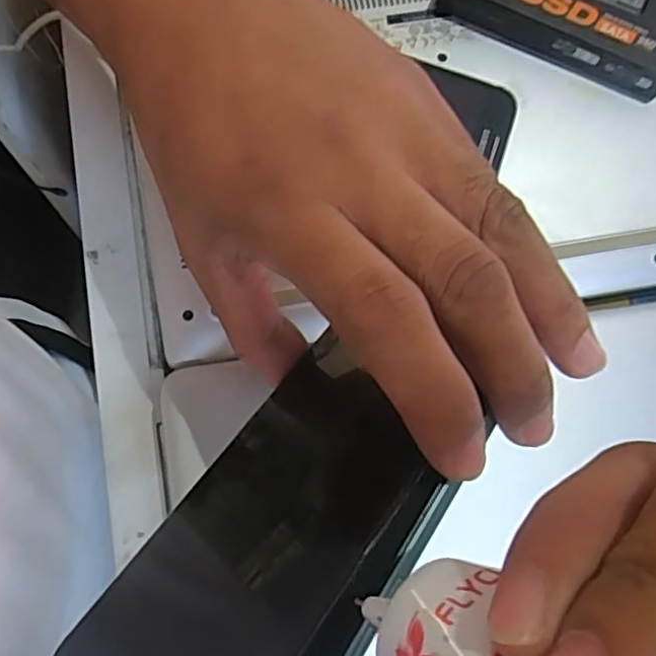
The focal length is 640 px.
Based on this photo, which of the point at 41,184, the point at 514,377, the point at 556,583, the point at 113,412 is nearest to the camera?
the point at 556,583

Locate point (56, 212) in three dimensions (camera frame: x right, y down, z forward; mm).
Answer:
(-415, -177, 945)

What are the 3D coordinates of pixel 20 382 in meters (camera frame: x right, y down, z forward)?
(-0.146, 0.026, 0.293)

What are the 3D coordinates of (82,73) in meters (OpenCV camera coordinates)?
(-0.125, -0.129, 0.315)

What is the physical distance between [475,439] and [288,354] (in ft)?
0.275

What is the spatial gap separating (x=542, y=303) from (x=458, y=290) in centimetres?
3.9

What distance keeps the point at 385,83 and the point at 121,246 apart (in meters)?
0.177

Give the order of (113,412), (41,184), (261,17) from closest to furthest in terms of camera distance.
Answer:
(261,17) < (113,412) < (41,184)

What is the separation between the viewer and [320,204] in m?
0.154

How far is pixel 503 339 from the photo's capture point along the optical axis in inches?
6.02

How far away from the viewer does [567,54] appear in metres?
0.312

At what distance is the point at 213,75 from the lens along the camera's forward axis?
17.8 cm

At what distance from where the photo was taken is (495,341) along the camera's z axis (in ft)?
0.503

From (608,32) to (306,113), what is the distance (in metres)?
0.213

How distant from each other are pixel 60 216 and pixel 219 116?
88.0 centimetres

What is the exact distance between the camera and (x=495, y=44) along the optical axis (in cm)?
32.1

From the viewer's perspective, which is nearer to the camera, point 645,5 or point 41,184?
point 645,5

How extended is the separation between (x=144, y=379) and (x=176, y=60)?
0.510 feet

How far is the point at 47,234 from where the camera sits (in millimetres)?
951

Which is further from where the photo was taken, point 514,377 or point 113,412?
point 113,412

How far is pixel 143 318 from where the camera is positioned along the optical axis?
0.298 metres

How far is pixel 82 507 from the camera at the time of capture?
0.318 metres

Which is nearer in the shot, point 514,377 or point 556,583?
point 556,583
